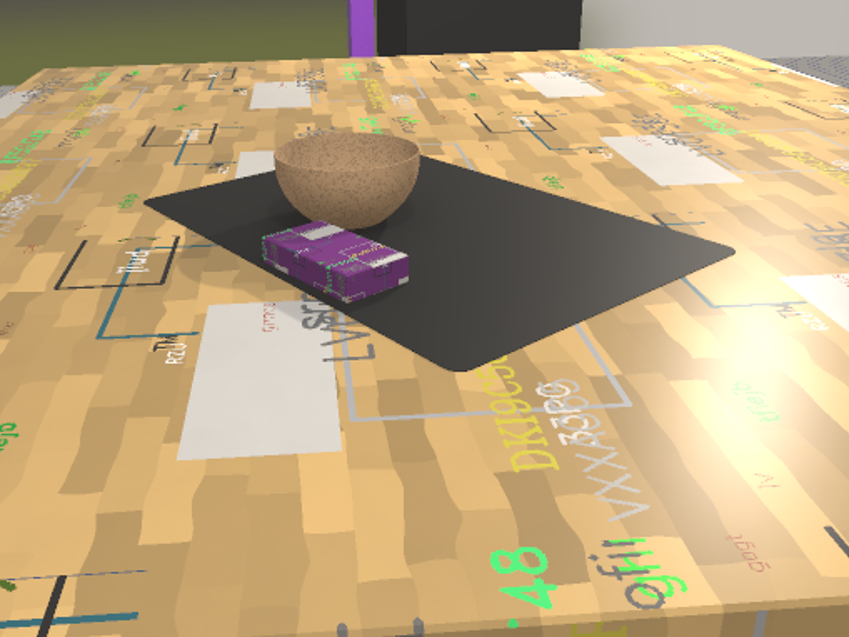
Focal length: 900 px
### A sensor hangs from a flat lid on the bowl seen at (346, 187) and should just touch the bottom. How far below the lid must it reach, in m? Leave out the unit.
0.049

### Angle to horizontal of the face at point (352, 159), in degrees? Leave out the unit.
73

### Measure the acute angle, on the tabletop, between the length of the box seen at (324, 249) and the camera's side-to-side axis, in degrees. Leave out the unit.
47

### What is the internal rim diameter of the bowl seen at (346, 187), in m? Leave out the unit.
0.108

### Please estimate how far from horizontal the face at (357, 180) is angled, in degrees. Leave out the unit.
86

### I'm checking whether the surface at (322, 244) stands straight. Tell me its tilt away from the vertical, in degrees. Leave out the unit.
90

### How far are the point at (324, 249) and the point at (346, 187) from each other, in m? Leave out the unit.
0.068

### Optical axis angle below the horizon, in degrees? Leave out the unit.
26

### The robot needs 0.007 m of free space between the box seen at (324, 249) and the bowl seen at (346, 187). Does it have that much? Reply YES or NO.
YES

